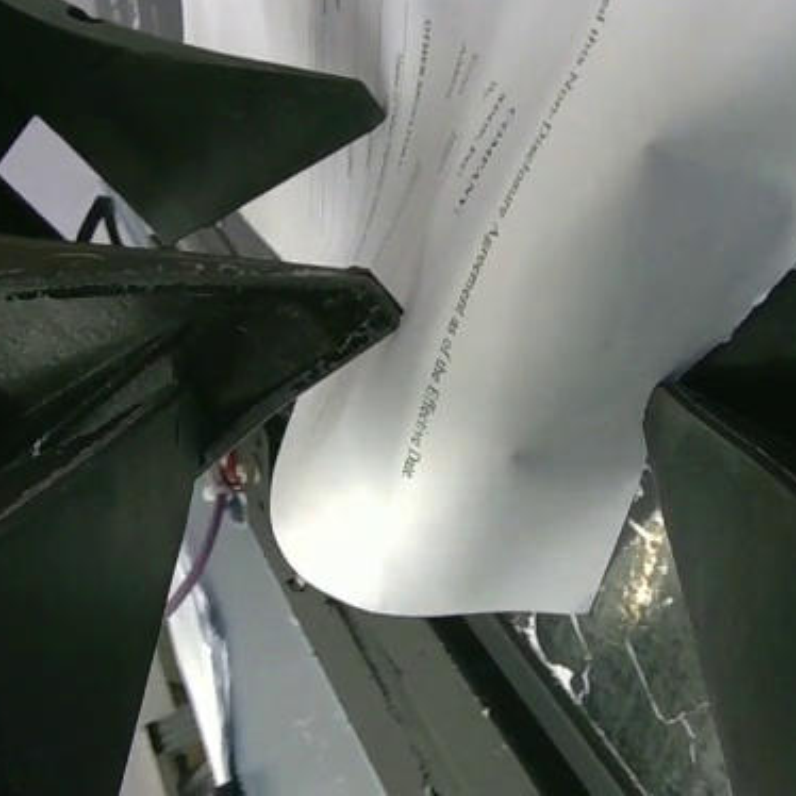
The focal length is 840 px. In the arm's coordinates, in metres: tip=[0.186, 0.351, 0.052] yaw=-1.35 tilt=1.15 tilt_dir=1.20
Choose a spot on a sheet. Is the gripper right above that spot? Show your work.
Sheet: at (652, 13)
Going straight down, the gripper lands at: (507, 379)
Offset right in the image ≈ 0.015 m
Offset up in the image ≈ 0.066 m
Image right, in the arm's axes = (cos(yaw), sin(yaw)) = (cos(-1.35), sin(-1.35)) = (0.219, -0.976)
Image up, in the arm's axes = (-sin(yaw), cos(yaw)) = (0.976, 0.219)
Move = offset right · image right + offset up · image up = 0.015 · (0.219, -0.976) + 0.066 · (0.976, 0.219) = (0.068, 0.000) m
Goal = tip + move = (0.186, 0.351) + (0.068, 0.000) = (0.254, 0.351) m
Length of the move = √(0.068² + 0.000²) = 0.068 m
Lined up (within 0.02 m)? 0.068 ≥ 0.02, so no
